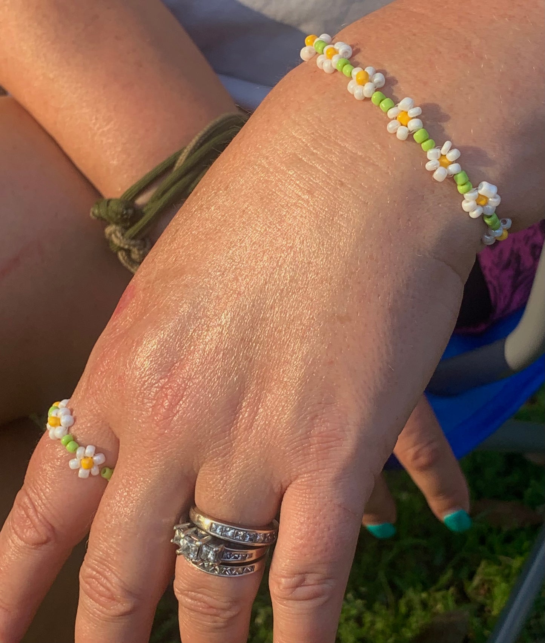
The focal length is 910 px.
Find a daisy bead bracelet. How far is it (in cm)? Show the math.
Position in the image: (412, 128)
Edge pixels: (314, 35), (507, 236)
Apparent span = sqrt((507 - 314)^2 + (236 - 35)^2) = 279 px
Physical span: about 6.1 cm
Depth = focal length * physical span / apparent span = 910 * 6.1 / 279 = 19.9 cm
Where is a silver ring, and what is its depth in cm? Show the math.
Position in the image: (211, 548)
Edge pixels: (173, 539), (261, 557)
Apparent span = sqrt((261 - 173)^2 + (557 - 539)^2) = 90 px
Physical span: about 2.0 cm
Depth = focal length * physical span / apparent span = 910 * 2.0 / 90 = 20.2 cm
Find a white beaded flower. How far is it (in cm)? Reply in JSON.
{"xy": [404, 118], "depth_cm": 19.8}
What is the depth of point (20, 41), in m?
0.25
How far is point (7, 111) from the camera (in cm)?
26.3
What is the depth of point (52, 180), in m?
0.25
